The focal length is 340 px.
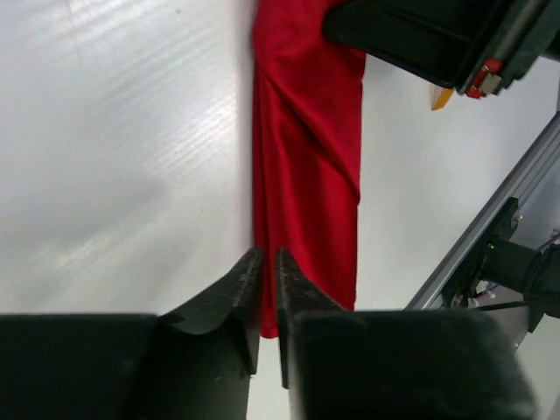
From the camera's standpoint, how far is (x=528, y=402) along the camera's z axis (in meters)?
0.029

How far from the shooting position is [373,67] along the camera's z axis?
24.8cm

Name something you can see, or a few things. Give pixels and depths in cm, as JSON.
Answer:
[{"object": "strip", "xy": [307, 157], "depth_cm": 21.4}]

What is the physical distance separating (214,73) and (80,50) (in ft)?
0.200

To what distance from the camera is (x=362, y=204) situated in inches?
11.39

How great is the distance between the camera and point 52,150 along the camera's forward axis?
0.467ft

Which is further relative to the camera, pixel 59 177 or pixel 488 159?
pixel 488 159

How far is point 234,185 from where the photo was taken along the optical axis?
205mm

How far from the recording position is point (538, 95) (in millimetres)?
469

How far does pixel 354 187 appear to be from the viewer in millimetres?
240

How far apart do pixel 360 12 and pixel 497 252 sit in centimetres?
41.3

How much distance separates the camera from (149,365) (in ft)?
0.133

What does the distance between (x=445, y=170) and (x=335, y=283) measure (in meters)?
0.199

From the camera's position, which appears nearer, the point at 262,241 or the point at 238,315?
the point at 238,315

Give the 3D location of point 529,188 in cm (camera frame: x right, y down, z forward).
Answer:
(39.8, -4.3, 54.5)

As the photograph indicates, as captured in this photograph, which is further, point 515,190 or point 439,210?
point 515,190

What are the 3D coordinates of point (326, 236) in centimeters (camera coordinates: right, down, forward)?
(3.1, 1.5, 23.8)

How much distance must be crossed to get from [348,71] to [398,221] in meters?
0.169
